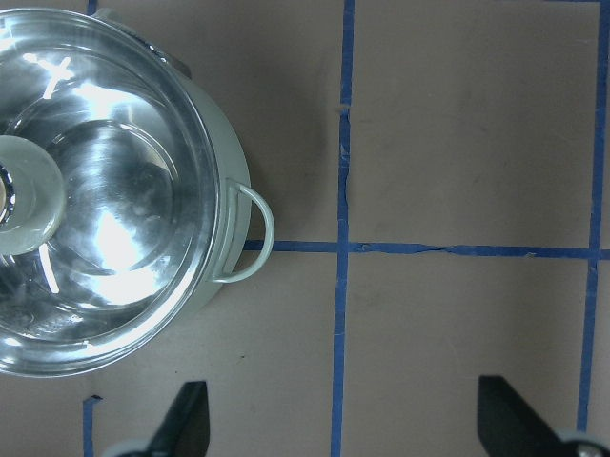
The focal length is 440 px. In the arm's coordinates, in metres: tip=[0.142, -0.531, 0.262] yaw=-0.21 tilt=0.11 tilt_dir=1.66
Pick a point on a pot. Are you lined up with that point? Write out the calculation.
Pot: pixel (227, 249)
Going straight down, the gripper lands at: (329, 292)
Gap right in the image ≈ -0.077 m
Gap up in the image ≈ 0.045 m
Image right, in the arm's axes = (cos(yaw), sin(yaw)) = (cos(-0.21), sin(-0.21)) = (0.978, -0.208)
Image up, in the arm's axes = (-sin(yaw), cos(yaw)) = (0.208, 0.978)
Move = gap right * image right + gap up * image up = -0.077 * (0.978, -0.208) + 0.045 * (0.208, 0.978) = (-0.066, 0.060) m
Target = tip + move = (0.142, -0.531) + (-0.066, 0.060) = (0.076, -0.471) m
Distance to move = sqrt((-0.066)^2 + 0.060^2) = 0.089 m
Lined up (within 0.02 m)? 0.089 >= 0.02, so no
